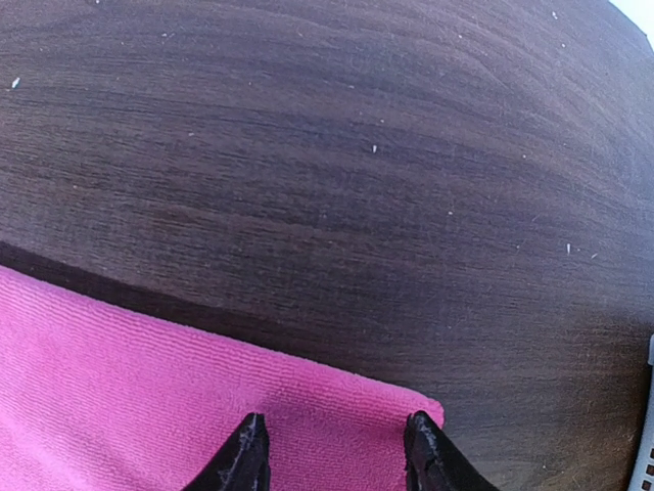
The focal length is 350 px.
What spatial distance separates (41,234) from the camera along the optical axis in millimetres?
92

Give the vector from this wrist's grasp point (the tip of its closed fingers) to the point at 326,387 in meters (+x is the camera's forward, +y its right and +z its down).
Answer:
(0.005, -0.003, -0.012)

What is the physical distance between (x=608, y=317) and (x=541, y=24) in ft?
0.64

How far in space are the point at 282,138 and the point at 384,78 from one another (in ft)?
0.17

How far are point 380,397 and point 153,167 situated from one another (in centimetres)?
10.6

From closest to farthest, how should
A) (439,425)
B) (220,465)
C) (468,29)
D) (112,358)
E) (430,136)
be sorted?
(220,465), (112,358), (439,425), (430,136), (468,29)

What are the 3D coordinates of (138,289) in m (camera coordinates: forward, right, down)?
(0.098, -0.062, 0.015)

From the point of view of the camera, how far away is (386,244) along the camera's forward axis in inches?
4.70

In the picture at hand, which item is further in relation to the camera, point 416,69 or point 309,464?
point 416,69

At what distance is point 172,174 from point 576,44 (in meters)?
0.28

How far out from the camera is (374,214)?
0.12m

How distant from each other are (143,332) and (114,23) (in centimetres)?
13.1

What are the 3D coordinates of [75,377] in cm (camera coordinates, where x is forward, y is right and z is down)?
(8.1, -7.9, 4.1)

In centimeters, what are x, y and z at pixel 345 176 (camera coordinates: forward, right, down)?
(12.0, 0.5, -2.3)

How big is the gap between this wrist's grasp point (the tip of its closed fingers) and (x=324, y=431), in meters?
0.006

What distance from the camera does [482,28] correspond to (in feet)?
0.51

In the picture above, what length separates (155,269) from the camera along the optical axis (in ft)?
0.33

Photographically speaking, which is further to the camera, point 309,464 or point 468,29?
point 468,29

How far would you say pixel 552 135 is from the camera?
0.501ft

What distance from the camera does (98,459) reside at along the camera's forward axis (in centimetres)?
7.6

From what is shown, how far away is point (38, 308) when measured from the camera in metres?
0.08

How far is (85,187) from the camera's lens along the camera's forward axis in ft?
0.32

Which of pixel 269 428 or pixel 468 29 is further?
pixel 468 29

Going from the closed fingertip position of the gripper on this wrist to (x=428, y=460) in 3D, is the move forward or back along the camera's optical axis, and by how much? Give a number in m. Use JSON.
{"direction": "back", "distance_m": 0.024}

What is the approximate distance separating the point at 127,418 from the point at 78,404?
0.02m

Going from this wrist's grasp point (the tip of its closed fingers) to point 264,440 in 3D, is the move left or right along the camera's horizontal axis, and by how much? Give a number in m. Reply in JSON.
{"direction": "left", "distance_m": 0.021}

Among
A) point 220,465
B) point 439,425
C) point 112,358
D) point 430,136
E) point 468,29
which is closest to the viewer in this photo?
point 220,465
